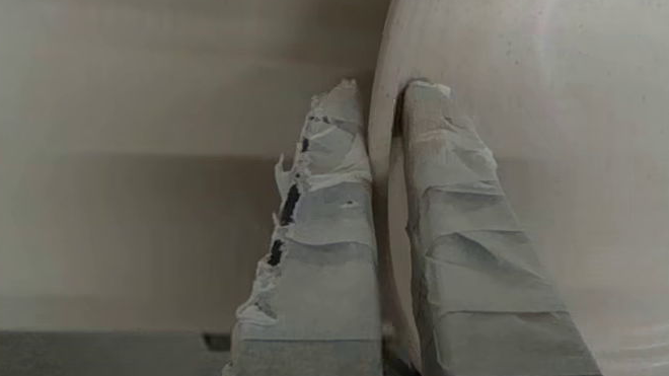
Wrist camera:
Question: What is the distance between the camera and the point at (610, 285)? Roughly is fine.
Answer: 21 centimetres

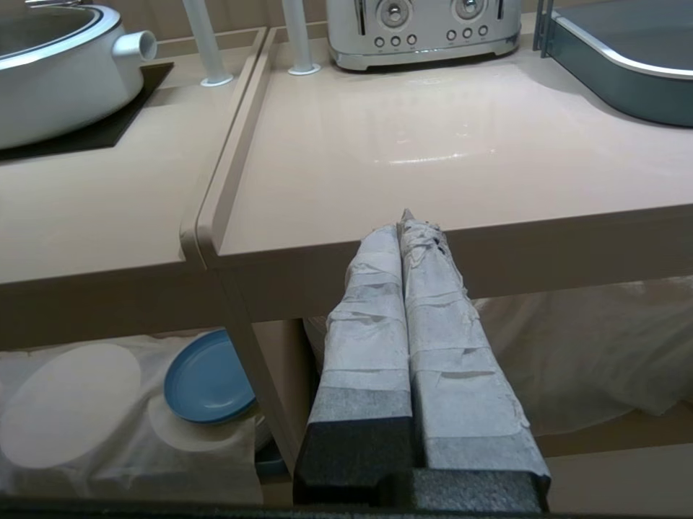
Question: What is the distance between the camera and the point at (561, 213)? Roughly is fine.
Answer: 41 centimetres

